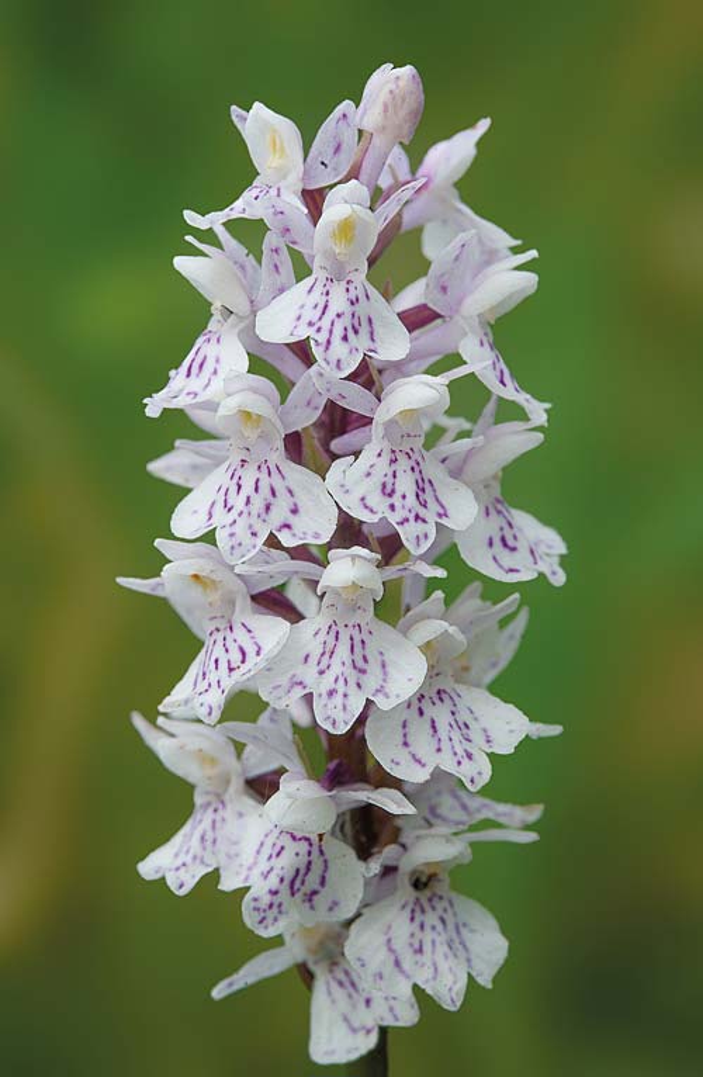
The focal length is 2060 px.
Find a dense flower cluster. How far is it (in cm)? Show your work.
Location: (332, 564)
Edge pixels: (346, 1056), (388, 65)
Size in pixels = √((388 − 346)² + (1056 − 65)²) = 992 px
Physical size ≈ 7.0 cm
Depth = focal length × physical size ÷ size in pixels = 2060 × 7.0 ÷ 992 = 14.5 cm
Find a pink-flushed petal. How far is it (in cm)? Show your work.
Location: (343, 668)
Edge pixels: (259, 678), (423, 661)
Size in pixels = √((423 − 259)² + (678 − 661)²) = 165 px
Physical size ≈ 1.1 cm
Depth = focal length × physical size ÷ size in pixels = 2060 × 1.1 ÷ 165 = 13.7 cm
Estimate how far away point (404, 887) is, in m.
0.148
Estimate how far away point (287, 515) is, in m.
0.140
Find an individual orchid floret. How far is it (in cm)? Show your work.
Location: (329, 996)
Edge pixels: (266, 951), (407, 1025)
Size in pixels = √((407 − 266)² + (1025 − 951)²) = 159 px
Physical size ≈ 1.2 cm
Depth = focal length × physical size ÷ size in pixels = 2060 × 1.2 ÷ 159 = 15.5 cm
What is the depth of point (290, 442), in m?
0.147
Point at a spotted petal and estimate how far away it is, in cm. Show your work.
Location: (258, 506)
Edge pixels: (173, 513), (333, 502)
Size in pixels = √((333 − 173)² + (513 − 502)²) = 160 px
Physical size ≈ 1.1 cm
Depth = focal length × physical size ÷ size in pixels = 2060 × 1.1 ÷ 160 = 14.2 cm
